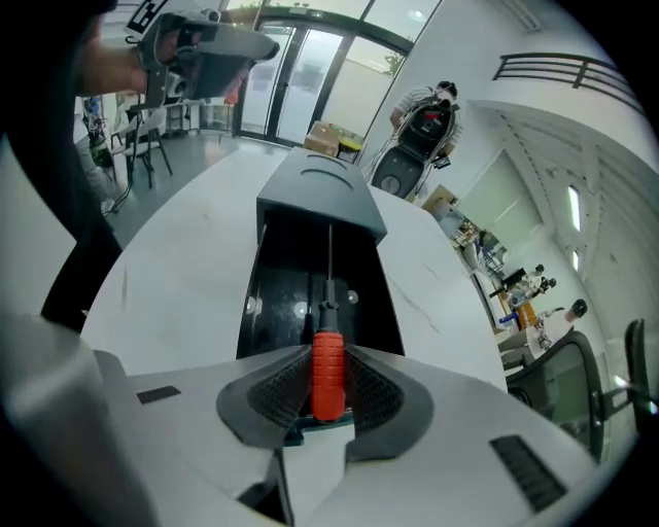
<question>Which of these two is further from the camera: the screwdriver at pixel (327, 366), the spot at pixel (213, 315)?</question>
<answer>The spot at pixel (213, 315)</answer>
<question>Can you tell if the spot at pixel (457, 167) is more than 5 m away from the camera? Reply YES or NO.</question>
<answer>NO</answer>
